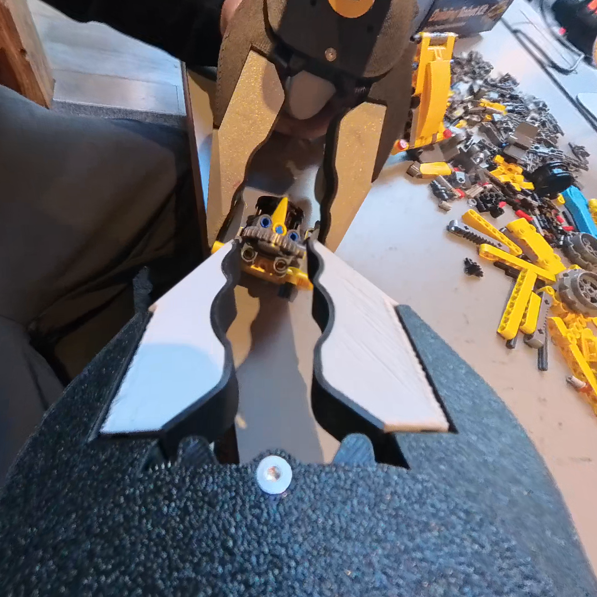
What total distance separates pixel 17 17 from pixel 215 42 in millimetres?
992

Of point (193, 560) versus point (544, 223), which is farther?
point (544, 223)

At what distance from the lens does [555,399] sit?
9.09 inches

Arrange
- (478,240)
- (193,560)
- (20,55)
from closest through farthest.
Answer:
(193,560), (478,240), (20,55)

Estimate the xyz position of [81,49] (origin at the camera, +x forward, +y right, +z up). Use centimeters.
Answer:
(106.7, -84.0, 96.7)

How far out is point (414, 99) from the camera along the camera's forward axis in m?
0.24

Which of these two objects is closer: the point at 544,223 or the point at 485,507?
the point at 485,507

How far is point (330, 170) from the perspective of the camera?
0.17 m

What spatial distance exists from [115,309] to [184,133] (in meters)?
0.24

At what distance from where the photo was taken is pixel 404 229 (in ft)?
0.82

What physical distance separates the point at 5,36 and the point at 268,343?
1.15 metres

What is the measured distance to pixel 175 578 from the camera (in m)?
0.04

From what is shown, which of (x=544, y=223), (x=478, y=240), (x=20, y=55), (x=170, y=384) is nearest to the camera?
(x=170, y=384)

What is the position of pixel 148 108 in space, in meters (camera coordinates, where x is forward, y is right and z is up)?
(1.065, -0.562, 0.711)

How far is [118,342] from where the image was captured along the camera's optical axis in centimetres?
7.9

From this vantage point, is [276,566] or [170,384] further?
[170,384]

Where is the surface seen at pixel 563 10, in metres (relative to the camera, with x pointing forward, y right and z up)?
(1.861, 1.580, 1.743)

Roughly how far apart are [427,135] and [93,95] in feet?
4.17

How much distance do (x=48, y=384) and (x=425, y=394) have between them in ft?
0.89

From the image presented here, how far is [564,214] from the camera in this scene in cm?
33.8

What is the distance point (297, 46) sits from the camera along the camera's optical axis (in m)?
0.14

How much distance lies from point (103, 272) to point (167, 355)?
0.29 meters

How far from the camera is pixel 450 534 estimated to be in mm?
50
